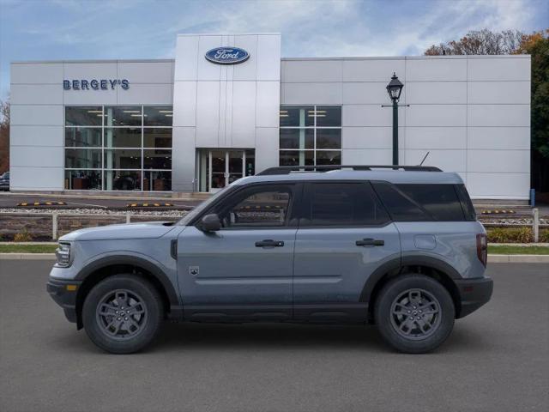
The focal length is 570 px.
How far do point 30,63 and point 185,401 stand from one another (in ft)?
110

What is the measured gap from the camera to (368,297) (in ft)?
18.1

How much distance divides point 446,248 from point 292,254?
1.50m

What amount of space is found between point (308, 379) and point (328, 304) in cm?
88

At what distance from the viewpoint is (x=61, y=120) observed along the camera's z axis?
3344 centimetres

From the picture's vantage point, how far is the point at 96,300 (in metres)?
5.49

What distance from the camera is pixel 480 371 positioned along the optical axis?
5098mm

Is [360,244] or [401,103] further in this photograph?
[401,103]

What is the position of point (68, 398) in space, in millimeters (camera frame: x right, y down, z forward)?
(-1582, 1477, 4371)

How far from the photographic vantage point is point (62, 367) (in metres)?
5.18

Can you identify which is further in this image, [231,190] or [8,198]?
[8,198]

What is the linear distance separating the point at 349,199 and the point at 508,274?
6933mm

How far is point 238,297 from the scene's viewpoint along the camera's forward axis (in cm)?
546

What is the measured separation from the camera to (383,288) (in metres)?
5.56

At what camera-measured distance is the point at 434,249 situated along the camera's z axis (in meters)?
5.52

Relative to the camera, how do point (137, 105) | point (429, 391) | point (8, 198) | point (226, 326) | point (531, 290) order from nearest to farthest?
point (429, 391), point (226, 326), point (531, 290), point (8, 198), point (137, 105)

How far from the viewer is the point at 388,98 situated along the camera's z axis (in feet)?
102

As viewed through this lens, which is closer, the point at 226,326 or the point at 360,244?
the point at 360,244

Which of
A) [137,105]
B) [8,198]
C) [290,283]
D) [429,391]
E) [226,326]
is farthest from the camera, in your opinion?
[137,105]

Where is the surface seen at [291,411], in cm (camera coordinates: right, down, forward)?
(12, 148, 411)

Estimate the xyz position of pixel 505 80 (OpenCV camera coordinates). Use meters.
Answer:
(12.41, -6.74, 30.59)

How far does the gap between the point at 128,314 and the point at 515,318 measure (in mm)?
4840

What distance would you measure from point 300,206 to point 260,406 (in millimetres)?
2091
